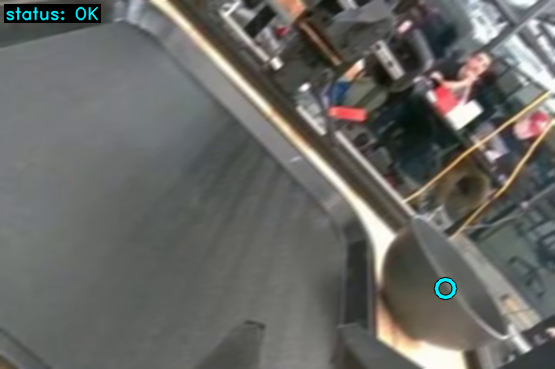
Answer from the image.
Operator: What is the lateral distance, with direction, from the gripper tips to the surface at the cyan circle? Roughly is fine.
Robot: 16 cm to the right.
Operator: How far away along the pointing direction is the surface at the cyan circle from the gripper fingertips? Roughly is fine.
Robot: 36 cm.
